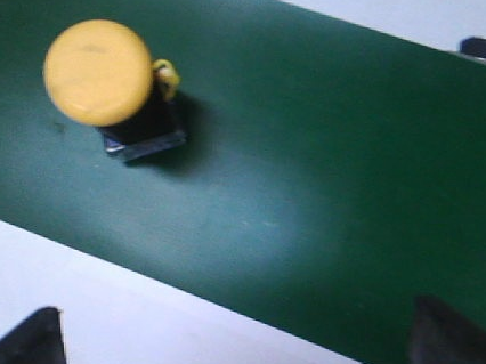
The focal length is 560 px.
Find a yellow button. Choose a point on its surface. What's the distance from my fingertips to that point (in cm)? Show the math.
Where the fingertips would meet: pixel (248, 346), depth ~ 11.7 cm
Yellow button: pixel (98, 74), depth ~ 18.5 cm
Forward = object depth - fingertip depth = 18.5 - 11.7 = 6.8 cm
Right of the fingertips ~ -4.7 cm
Down from the fingertips ~ -7.1 cm
Straight-line distance = sqrt(forward**2 + right**2 + down**2) = sqrt(6.8**2 + (-4.7)**2 + (-7.1)**2) = 10.9 cm
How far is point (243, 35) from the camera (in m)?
0.270
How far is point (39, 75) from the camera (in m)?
0.276
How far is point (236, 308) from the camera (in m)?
0.252
